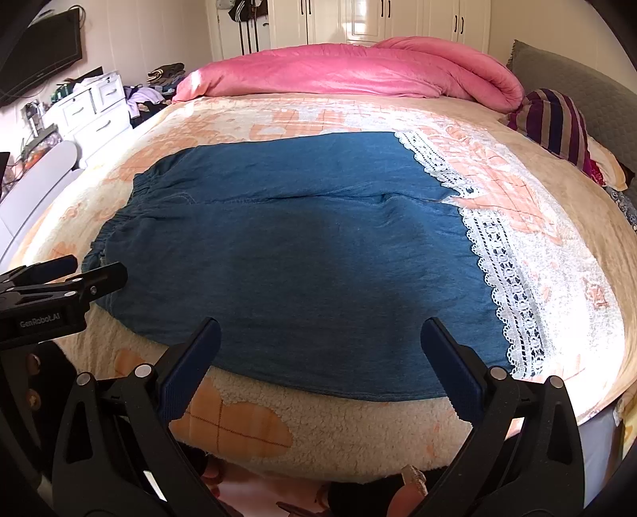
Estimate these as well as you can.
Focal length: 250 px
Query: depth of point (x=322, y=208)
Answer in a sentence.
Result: Looking through the camera, point (x=322, y=208) is about 10.1 inches away.
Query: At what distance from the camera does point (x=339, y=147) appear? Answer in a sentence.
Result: In camera coordinates, point (x=339, y=147) has a depth of 14.1 inches.
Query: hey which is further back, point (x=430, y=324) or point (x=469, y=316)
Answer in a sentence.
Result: Comparing point (x=430, y=324) with point (x=469, y=316), the object at greater depth is point (x=469, y=316).
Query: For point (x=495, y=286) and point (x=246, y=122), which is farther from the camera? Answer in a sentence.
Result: Of the pair point (x=495, y=286) and point (x=246, y=122), the one farther out is point (x=246, y=122).
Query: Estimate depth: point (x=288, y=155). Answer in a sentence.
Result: Seen from the camera, point (x=288, y=155) lies at a depth of 13.4 inches.
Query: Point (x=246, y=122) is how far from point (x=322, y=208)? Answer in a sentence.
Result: The distance from point (x=322, y=208) to point (x=246, y=122) is 15.1 inches.
